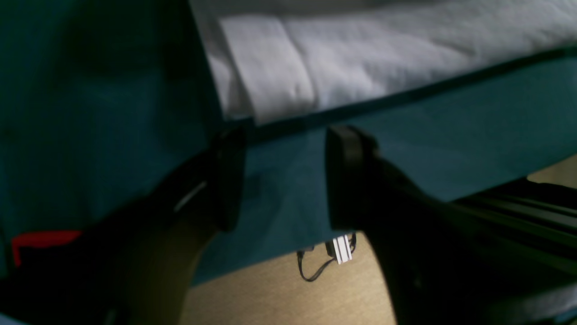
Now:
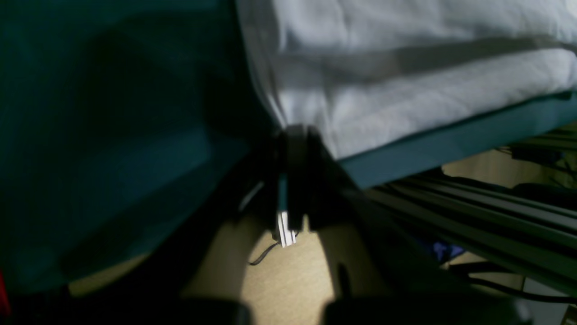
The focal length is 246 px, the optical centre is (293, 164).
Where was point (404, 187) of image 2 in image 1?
[459, 204]
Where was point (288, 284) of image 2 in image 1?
[347, 302]
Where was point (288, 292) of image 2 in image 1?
[348, 312]
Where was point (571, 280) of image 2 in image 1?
out of view
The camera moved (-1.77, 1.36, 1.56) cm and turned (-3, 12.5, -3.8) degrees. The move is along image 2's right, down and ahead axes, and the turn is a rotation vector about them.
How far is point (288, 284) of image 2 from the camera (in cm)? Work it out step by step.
Same point in image 1: (347, 302)
Lens distortion: small
Without the rotation = (347, 302) rotated by (3, -12.5, 3.8) degrees = (283, 284)
Disparity in x = 283 - 288 = -5 px, too small to triangulate
Estimated depth ~ 109.8 cm
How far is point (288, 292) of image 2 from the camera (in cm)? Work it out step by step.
Same point in image 1: (348, 312)
Lens distortion: small
Without the rotation = (348, 312) rotated by (3, -12.5, 3.8) degrees = (284, 294)
Disparity in x = 284 - 288 = -4 px, too small to triangulate
Estimated depth ~ 110.4 cm
